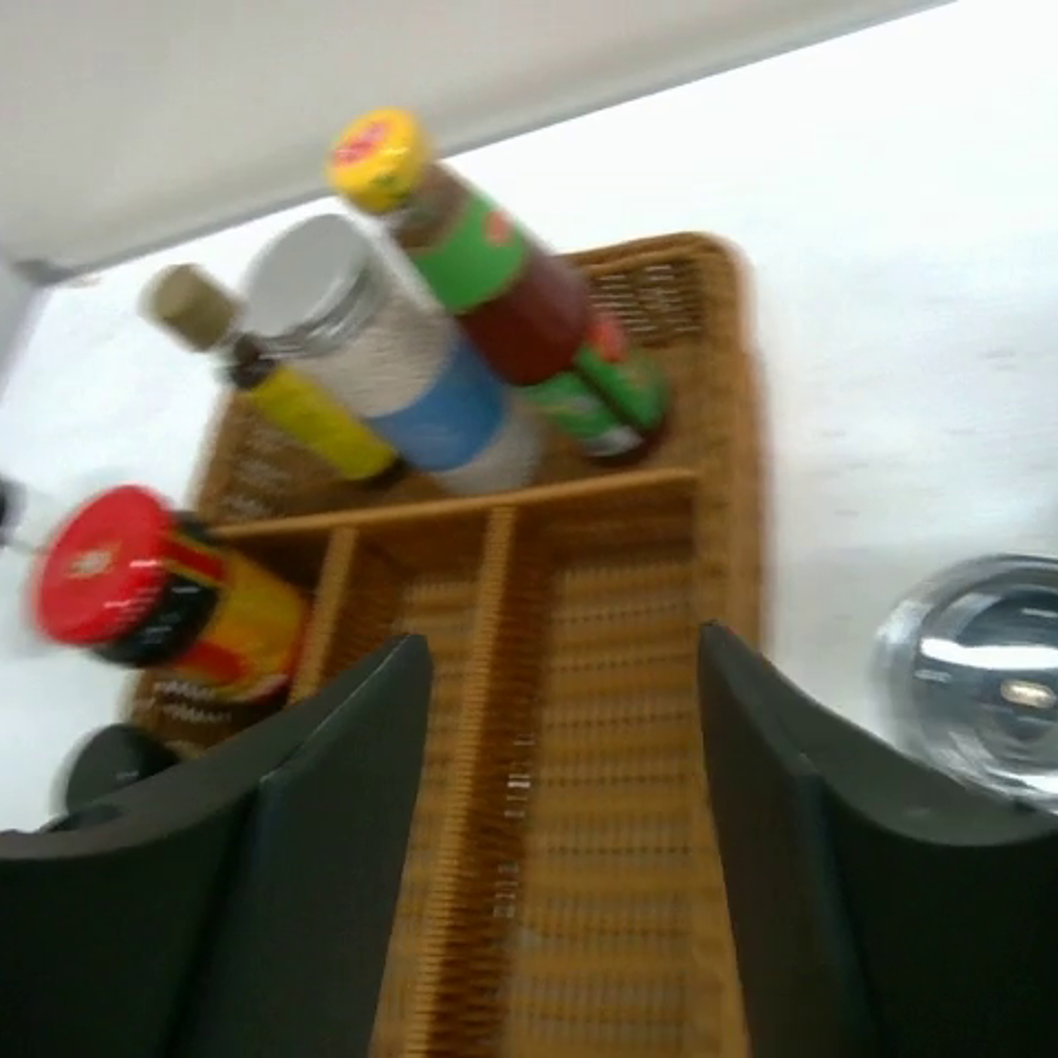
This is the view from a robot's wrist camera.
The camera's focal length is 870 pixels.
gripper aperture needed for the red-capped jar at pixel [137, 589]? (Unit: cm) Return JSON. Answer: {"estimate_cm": 5.8}
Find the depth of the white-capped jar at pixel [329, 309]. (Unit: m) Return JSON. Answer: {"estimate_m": 0.313}
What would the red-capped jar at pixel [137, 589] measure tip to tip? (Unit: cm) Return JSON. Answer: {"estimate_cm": 10.2}
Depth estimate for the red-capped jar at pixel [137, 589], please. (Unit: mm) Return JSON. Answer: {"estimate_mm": 312}
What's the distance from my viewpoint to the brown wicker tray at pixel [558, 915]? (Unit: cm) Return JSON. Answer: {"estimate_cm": 33.2}
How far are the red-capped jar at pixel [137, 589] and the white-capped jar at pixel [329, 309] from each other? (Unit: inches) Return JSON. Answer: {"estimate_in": 4.8}
